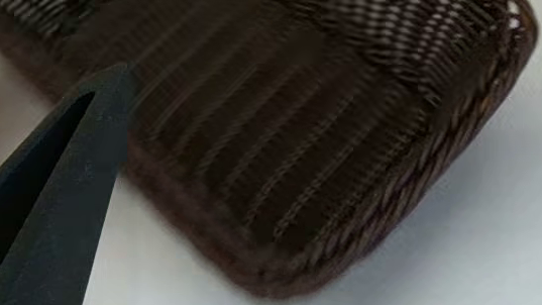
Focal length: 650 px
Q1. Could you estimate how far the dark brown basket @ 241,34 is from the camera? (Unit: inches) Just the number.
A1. 18.3

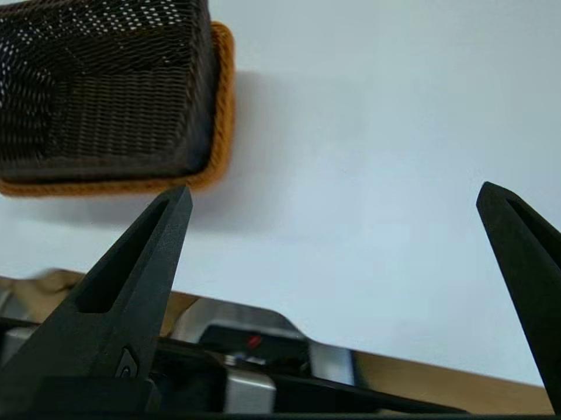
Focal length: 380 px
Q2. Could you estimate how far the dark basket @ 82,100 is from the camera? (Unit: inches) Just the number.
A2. 22.6

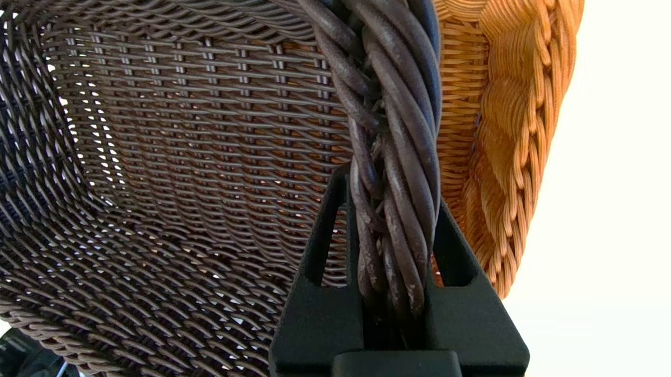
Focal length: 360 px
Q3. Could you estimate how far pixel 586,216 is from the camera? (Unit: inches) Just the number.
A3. 13.0

